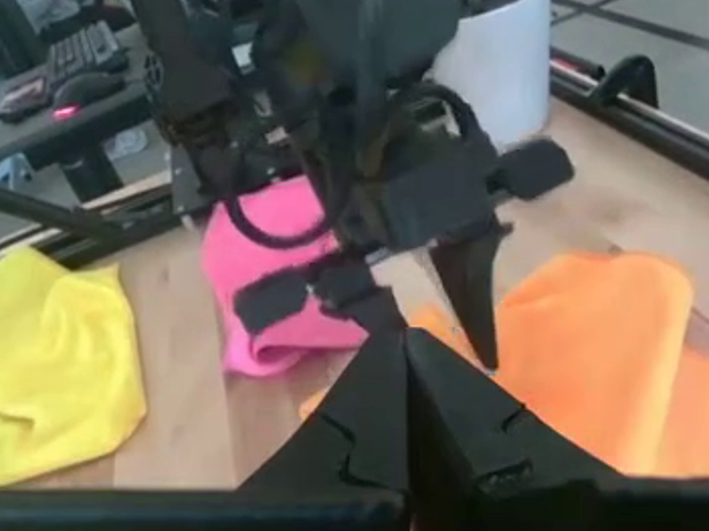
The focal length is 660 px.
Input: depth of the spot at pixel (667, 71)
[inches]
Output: about 96.3in
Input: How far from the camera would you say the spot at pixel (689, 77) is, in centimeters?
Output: about 236.8cm
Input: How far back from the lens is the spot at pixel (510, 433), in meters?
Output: about 0.070m
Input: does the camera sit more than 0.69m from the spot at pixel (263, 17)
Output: no
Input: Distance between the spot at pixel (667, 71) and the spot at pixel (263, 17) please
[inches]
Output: about 100.1in
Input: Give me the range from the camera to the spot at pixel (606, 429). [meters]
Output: about 0.332m
